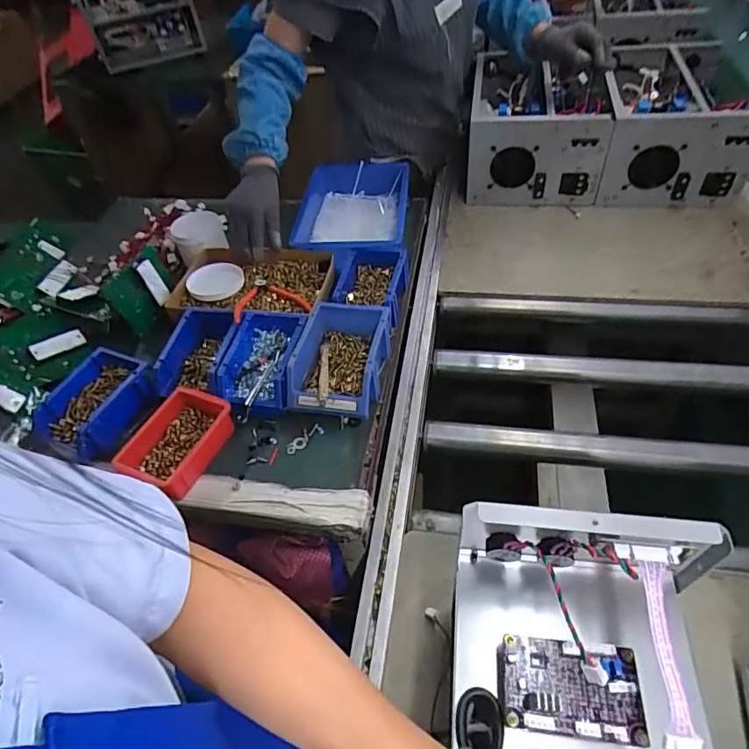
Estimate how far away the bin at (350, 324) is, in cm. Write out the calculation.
Opposite edges: (338, 304), (338, 416)
Actual size ≈ 17.3 cm
Apparent size = 416 − 304 = 112 px
Focal length ≈ 500 px
Distance = focal length × actual size ÷ apparent size = 500 × 17.3 ÷ 112 = 77.2 cm
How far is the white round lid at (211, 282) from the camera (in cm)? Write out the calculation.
Opposite edges: (185, 286), (244, 277)
Actual size ≈ 10.8 cm
Apparent size = √((244 − 185)² + (286 − 277)²) = 60 px
Distance = focal length × actual size ÷ apparent size = 500 × 10.8 ÷ 60 = 90.0 cm
